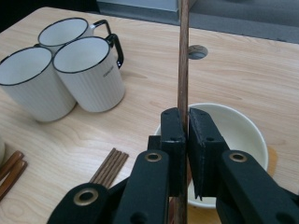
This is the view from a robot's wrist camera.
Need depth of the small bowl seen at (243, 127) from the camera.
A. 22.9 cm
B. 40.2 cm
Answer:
A
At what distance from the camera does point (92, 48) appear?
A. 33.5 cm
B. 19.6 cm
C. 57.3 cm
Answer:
A
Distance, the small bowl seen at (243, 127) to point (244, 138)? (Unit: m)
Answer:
0.014 m.
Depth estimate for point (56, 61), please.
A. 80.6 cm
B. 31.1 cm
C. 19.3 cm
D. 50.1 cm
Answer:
B
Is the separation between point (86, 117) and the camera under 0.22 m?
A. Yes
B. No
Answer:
B
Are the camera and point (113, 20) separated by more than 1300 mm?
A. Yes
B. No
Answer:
B
